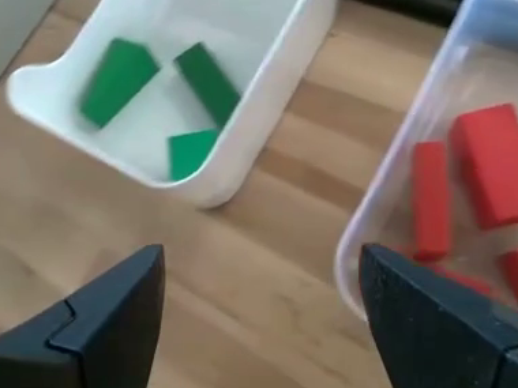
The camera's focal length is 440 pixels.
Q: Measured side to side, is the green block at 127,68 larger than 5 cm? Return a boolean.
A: false
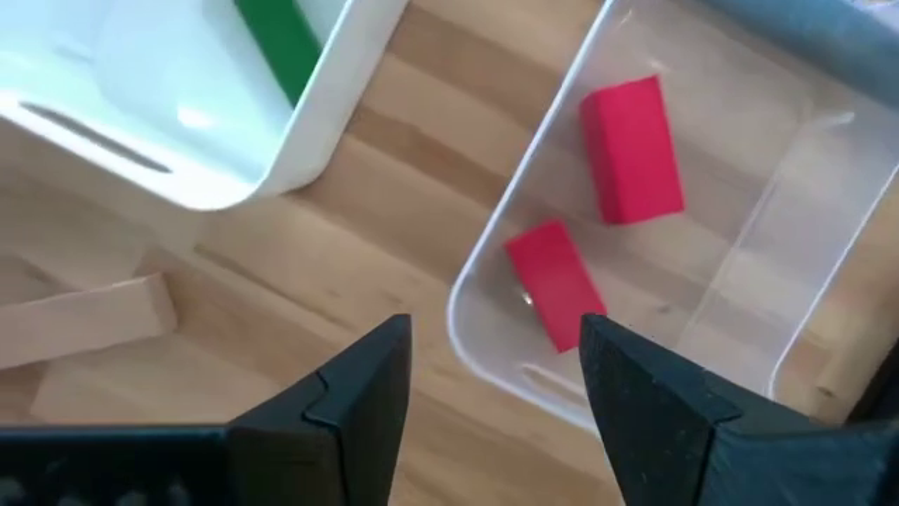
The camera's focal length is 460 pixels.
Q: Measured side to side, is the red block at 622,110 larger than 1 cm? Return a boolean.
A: true
